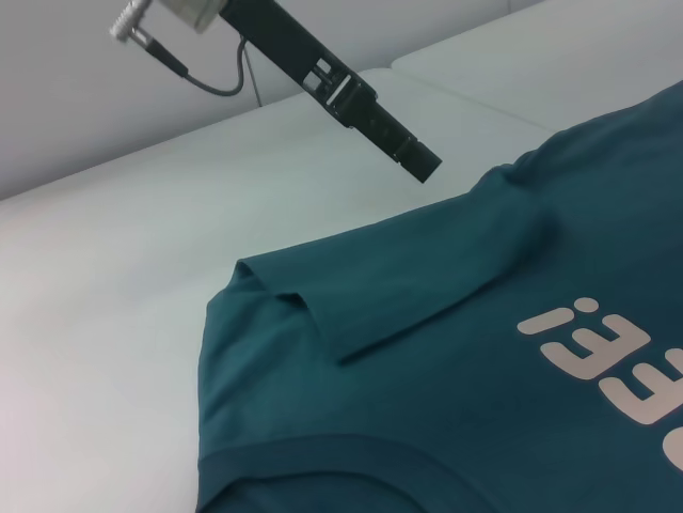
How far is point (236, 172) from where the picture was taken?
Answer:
66.5 centimeters
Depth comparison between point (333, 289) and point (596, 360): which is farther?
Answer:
Point (333, 289)
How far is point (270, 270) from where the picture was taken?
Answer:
48.7 centimeters
